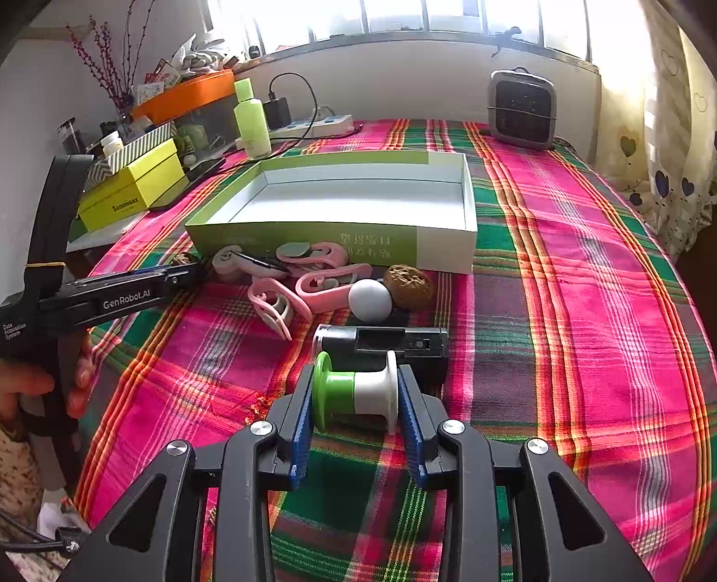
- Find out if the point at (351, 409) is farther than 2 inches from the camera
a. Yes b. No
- a
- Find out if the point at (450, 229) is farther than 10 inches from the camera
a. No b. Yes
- a
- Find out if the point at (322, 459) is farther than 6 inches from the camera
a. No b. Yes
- a
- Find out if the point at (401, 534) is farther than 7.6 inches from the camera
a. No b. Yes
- a
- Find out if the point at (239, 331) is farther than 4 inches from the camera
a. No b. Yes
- b
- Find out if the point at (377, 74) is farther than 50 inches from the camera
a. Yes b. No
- b
